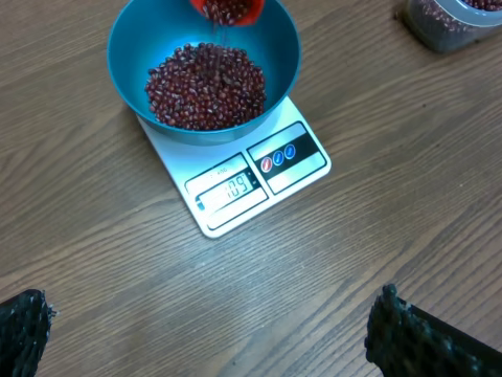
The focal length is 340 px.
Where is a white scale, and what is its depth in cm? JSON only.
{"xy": [235, 177], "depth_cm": 34.6}
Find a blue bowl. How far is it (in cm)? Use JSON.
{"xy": [158, 25], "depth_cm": 34.2}
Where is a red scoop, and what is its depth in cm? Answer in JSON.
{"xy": [247, 21], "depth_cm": 26.9}
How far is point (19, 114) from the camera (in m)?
0.388
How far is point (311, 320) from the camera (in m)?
0.323
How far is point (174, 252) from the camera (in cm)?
34.1
